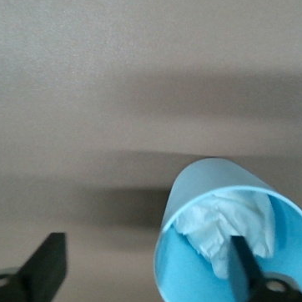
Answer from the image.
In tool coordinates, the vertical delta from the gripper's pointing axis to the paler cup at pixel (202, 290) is 2.4 centimetres down.
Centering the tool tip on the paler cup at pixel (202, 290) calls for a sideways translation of 2.9 centimetres right.
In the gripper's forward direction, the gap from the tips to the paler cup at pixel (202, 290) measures 1.0 centimetres.
